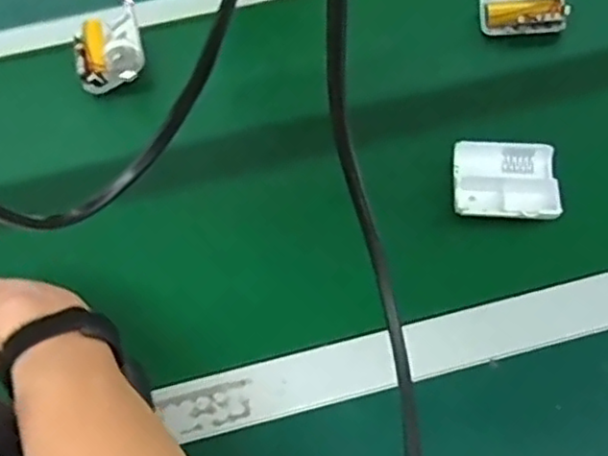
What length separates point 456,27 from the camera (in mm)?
643

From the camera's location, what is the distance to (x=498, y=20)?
24.46 inches

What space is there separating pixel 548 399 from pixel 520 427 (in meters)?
0.027

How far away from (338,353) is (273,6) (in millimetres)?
393

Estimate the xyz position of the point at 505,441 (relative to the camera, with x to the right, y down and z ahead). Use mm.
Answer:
(131, 137, 429)

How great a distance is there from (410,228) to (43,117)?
1.240 ft

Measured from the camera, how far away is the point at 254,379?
0.466 metres

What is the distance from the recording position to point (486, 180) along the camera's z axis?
51.9 centimetres

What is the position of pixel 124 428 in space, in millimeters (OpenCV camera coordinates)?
(-77, 86, 295)

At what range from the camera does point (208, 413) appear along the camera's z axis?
1.498 feet

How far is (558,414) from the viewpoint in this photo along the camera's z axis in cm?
43.1

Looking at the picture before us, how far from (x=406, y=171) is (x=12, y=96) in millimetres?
393

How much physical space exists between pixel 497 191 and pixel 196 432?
0.287 metres

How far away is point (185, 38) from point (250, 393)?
1.235 feet

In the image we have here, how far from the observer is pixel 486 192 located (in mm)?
522

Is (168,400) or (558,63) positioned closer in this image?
(168,400)

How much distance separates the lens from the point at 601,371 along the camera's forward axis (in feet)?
1.456

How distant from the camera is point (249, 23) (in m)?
0.683

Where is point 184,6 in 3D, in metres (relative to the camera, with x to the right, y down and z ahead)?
(-0.118, -0.224, 0.660)
